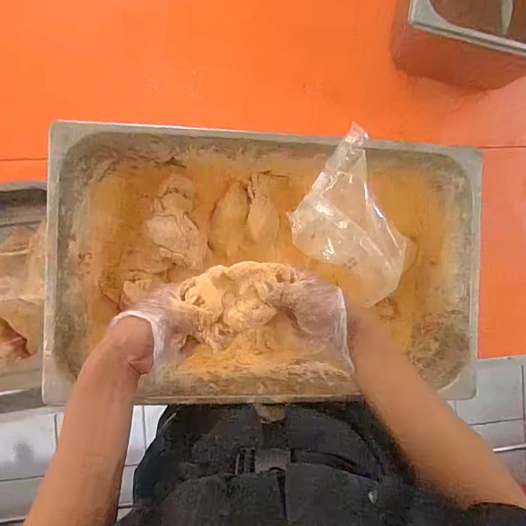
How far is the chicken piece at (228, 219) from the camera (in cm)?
55.7
